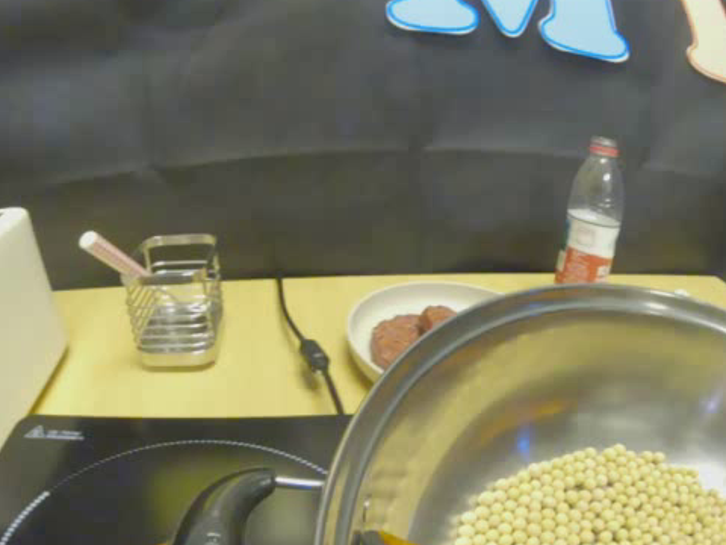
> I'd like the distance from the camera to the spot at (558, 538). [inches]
Approx. 6.8 inches.
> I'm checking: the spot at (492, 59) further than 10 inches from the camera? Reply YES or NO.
YES.
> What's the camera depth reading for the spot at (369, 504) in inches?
Approx. 5.8 inches.
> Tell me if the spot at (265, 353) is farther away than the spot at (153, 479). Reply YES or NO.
YES.
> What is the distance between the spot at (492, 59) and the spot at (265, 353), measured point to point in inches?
Approx. 19.7 inches.
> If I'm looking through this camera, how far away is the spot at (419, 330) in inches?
Approx. 18.6 inches.
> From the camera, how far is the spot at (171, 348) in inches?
Approx. 16.8 inches.
